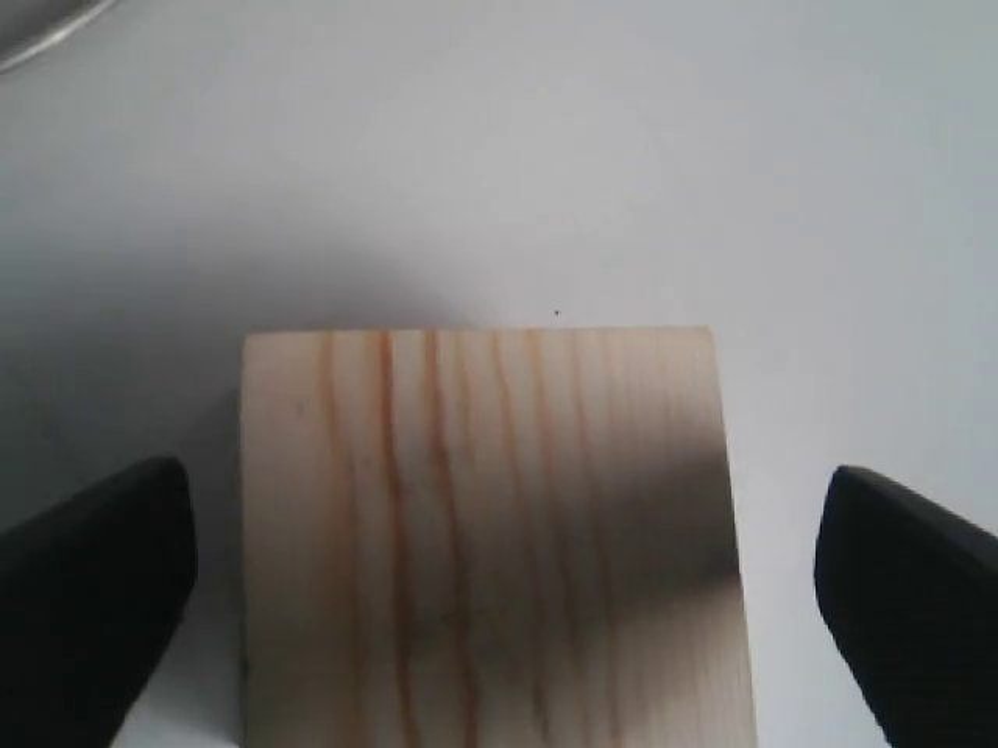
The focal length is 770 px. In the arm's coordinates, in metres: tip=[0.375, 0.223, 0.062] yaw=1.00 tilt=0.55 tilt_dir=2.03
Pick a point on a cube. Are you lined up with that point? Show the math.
Cube: at (468, 437)
Spot straight below the gripper: (507, 557)
Error right in the picture ≈ -0.009 m
Error up in the picture ≈ 0.018 m
Picture right, in the arm's axes = (cos(yaw), sin(yaw)) = (cos(1.00), sin(1.00)) = (0.540, 0.841)
Picture up, in the arm's axes = (-sin(yaw), cos(yaw)) = (-0.841, 0.540)
Move = error right × picture right + error up × picture up = -0.009 × (0.540, 0.841) + 0.018 × (-0.841, 0.540) = (-0.020, 0.002) m
Goal = tip + move = (0.375, 0.223) + (-0.020, 0.002) = (0.355, 0.225) m
Distance to move = √((-0.020)² + 0.002²) = 0.02010 m
Lined up (within 0.02 m)? 0.02010 ≥ 0.02, so no
